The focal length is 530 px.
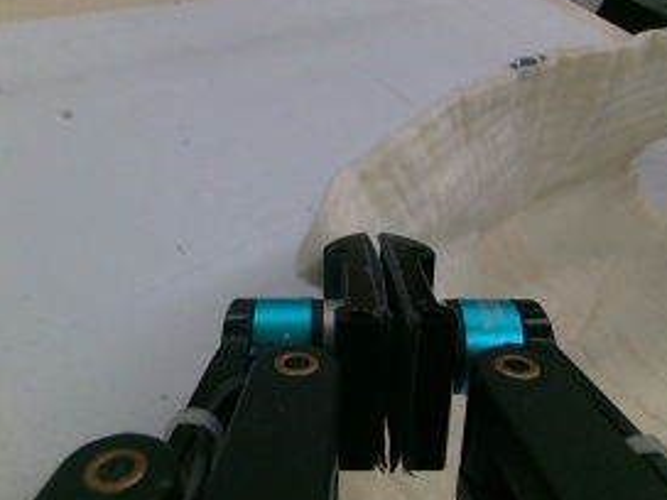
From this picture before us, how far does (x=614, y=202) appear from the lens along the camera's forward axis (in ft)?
1.054

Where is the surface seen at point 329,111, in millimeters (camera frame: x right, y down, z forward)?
(-2, -83, 319)

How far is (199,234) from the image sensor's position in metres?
0.227

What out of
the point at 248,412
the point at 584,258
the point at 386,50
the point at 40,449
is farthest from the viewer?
the point at 386,50

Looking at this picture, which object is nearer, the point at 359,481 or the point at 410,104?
the point at 359,481

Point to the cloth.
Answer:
(562, 118)

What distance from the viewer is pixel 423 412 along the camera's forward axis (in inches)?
3.12

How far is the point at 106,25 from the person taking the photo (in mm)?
322

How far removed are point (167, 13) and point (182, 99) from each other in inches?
3.98

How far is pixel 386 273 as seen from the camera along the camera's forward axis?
10.1cm

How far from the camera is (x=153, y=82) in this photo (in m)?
0.295

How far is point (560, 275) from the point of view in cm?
26.8

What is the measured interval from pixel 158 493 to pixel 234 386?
25 mm

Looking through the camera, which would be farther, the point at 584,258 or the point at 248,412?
the point at 584,258

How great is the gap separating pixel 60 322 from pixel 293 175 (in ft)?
0.428

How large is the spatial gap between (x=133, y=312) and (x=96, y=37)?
200mm

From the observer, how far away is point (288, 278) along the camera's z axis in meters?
0.223

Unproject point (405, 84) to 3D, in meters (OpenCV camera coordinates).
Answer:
(0.049, -0.113, 0.366)
